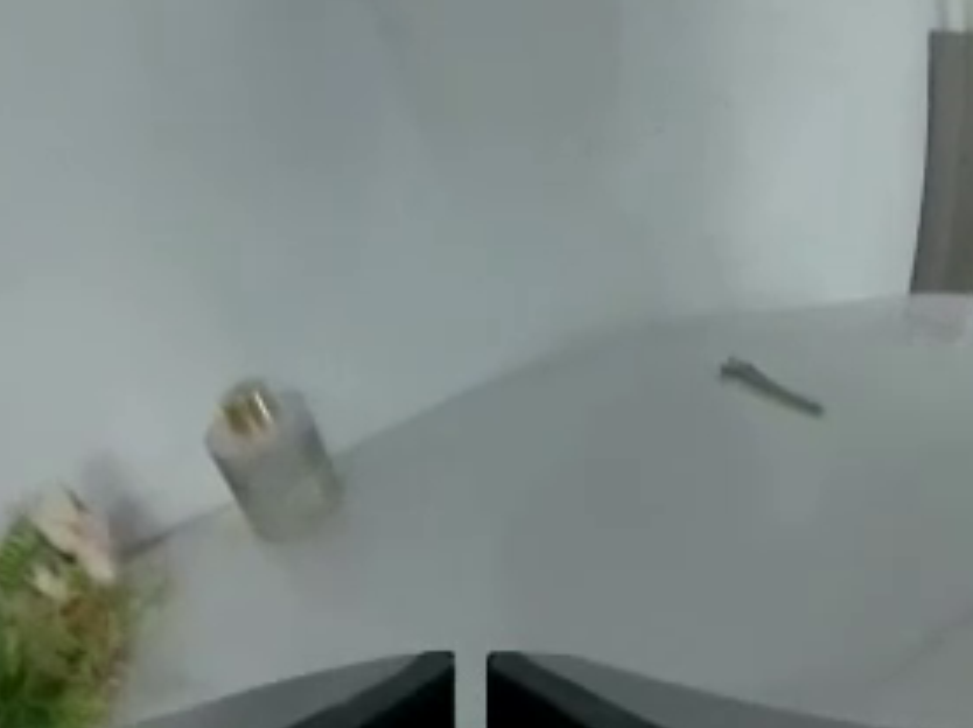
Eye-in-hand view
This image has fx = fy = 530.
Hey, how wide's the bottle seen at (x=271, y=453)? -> roughly 6.3 cm
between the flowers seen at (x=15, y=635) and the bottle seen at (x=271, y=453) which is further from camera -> the bottle
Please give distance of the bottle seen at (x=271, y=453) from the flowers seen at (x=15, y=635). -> roughly 16.5 cm
